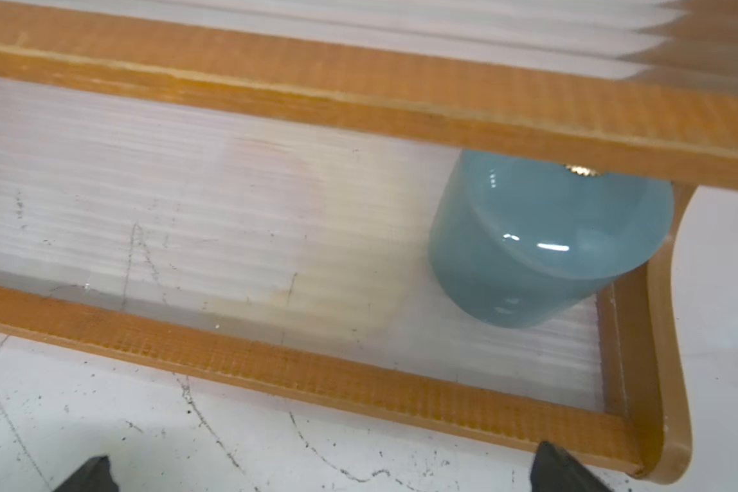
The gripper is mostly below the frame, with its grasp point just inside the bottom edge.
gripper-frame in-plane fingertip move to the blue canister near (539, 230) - right 7.4 cm; up 2.2 cm
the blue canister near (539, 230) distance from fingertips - 10.5 cm
